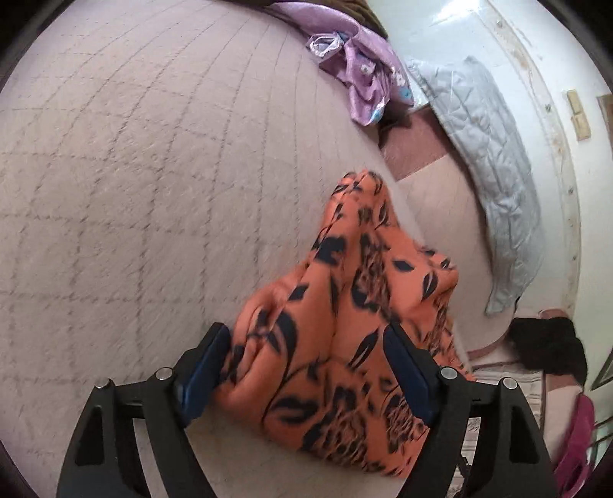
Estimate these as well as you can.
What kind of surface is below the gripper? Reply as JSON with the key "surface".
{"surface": "a pale quilted cover, like a bedspread"}
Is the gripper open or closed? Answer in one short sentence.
The gripper is open, with its fingers apart.
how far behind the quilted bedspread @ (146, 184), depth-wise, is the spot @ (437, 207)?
35.7cm.
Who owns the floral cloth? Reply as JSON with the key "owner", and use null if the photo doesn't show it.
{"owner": null}
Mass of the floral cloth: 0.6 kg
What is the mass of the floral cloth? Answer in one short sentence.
The floral cloth has a mass of 0.6 kg.
